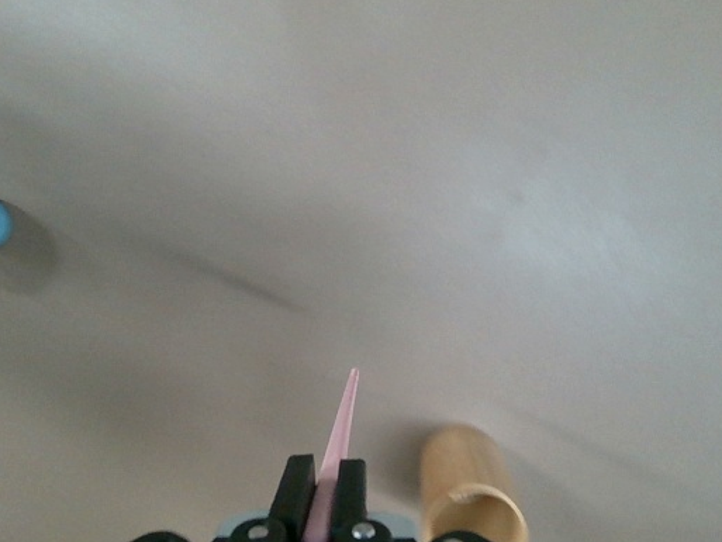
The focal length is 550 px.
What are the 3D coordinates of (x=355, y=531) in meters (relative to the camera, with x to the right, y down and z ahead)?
(-0.001, 0.056, 0.114)

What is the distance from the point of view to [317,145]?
1.679 ft

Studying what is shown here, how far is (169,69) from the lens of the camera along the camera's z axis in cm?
51.8

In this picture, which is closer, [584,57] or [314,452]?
[584,57]

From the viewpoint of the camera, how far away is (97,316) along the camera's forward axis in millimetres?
555

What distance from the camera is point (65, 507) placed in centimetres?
58.7

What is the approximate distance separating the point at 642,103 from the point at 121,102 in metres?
0.48

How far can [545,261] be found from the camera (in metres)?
0.50

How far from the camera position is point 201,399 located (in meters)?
0.55

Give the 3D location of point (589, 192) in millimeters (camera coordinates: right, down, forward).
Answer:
(205, -71, 490)

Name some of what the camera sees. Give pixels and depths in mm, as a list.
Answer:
- chopstick [335, 446]: 184 mm

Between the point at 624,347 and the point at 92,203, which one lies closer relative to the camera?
the point at 624,347

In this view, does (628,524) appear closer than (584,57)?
No

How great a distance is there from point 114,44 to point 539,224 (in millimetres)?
434

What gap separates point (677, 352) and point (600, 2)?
1.051ft

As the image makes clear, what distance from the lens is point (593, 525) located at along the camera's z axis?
526 millimetres

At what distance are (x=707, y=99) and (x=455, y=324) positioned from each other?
294mm

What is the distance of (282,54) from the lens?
505 millimetres
